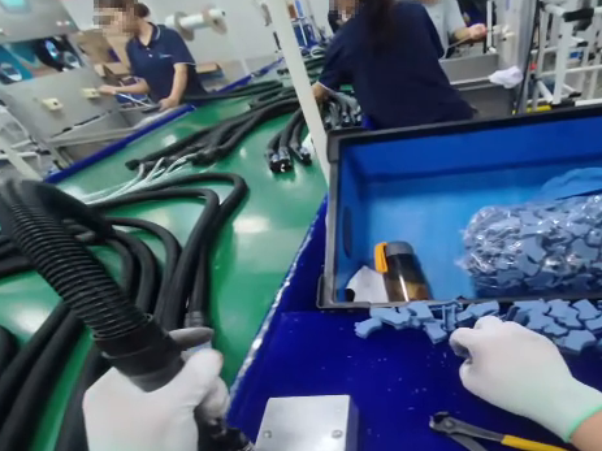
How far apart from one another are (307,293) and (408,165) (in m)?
0.37

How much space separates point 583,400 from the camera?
27.5 centimetres

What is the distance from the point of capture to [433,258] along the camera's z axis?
0.72 meters

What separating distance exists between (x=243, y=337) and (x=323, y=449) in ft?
1.24

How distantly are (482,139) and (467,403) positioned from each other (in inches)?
23.45

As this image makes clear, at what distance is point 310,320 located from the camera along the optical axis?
0.57 metres

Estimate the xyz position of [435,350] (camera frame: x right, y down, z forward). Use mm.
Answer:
(161, 195, 451)

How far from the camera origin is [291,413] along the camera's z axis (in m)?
0.36

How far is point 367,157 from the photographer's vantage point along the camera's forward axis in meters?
0.82

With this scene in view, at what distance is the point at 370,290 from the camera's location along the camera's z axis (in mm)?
710

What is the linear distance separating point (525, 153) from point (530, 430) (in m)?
0.64

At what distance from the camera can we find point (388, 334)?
497 mm

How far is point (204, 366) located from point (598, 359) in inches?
16.19

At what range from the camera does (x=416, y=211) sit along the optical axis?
0.78 metres

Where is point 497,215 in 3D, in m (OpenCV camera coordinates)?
(0.289, -0.024, 0.593)

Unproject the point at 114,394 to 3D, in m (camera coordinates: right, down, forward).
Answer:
(-0.128, 0.151, 0.272)

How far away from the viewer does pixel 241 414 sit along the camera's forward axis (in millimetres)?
438
